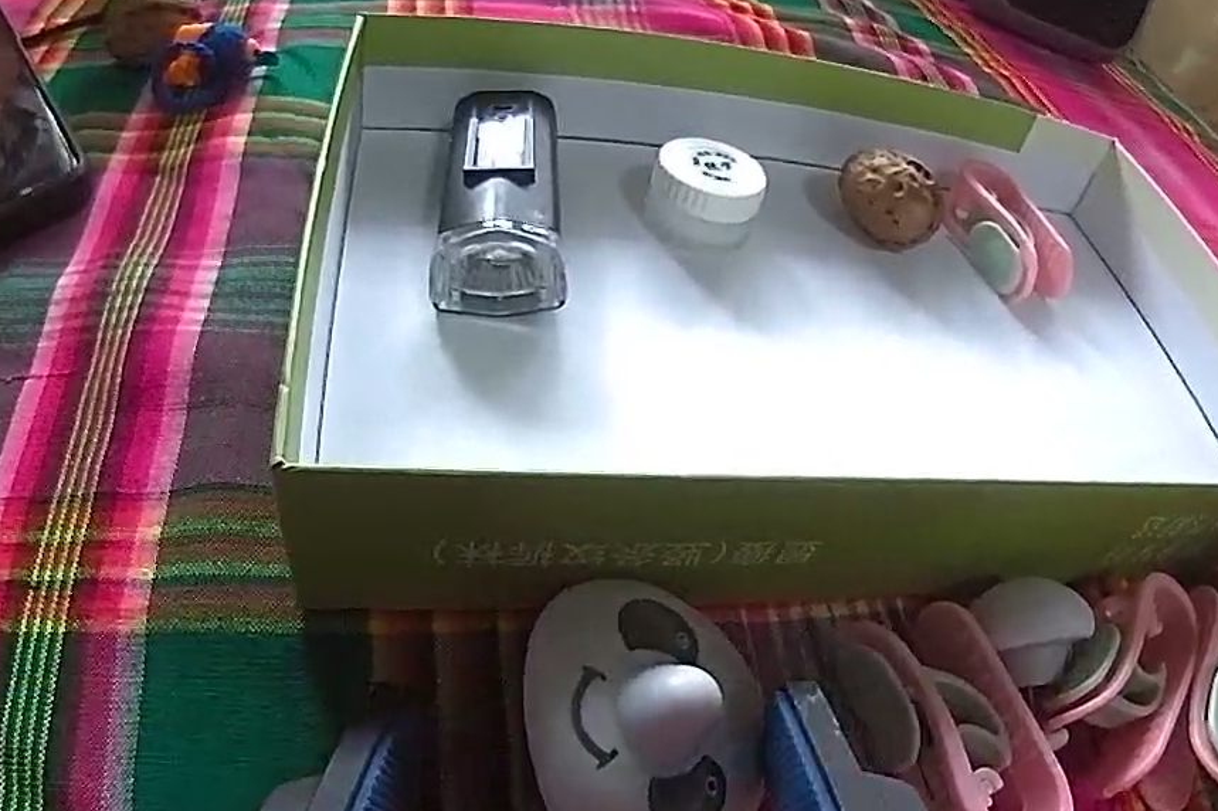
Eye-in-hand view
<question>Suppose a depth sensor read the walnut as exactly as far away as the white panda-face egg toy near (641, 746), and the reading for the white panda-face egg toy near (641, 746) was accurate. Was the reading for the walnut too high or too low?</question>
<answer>too low</answer>
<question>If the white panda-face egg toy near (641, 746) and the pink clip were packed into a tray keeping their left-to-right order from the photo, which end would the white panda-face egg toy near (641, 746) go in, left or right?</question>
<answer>left</answer>
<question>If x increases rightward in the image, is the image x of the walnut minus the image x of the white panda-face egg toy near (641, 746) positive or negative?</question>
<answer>positive</answer>
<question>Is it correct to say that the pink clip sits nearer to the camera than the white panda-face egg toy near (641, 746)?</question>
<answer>no</answer>
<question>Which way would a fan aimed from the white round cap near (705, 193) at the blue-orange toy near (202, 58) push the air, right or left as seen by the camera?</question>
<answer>left</answer>
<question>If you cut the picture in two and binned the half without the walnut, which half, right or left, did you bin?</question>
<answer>left</answer>
